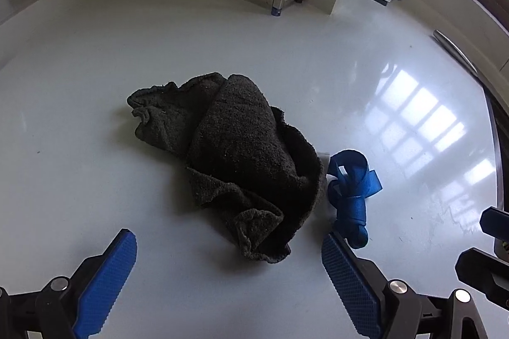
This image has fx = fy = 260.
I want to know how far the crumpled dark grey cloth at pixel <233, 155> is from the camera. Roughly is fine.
Around 14 cm.

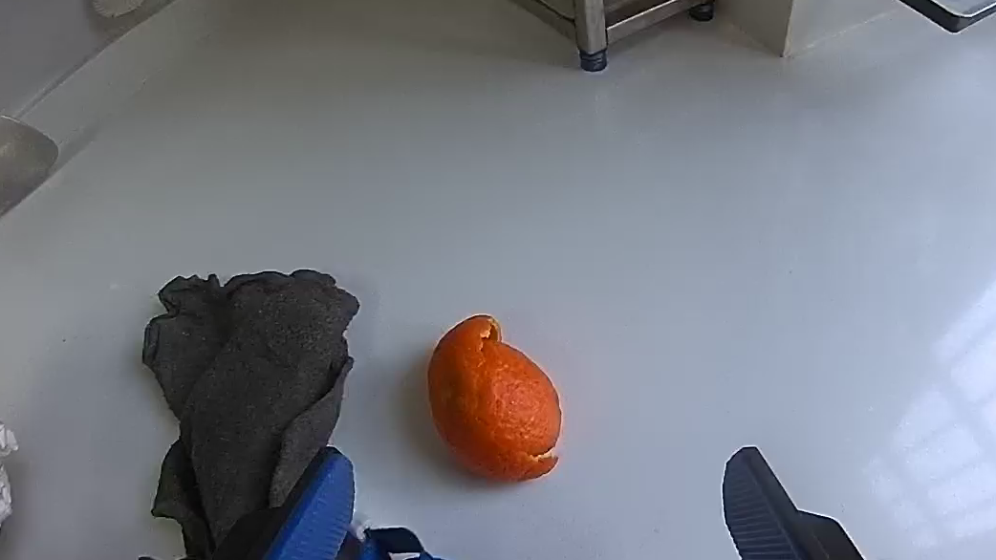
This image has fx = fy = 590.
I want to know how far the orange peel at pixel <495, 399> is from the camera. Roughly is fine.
Around 15 cm.

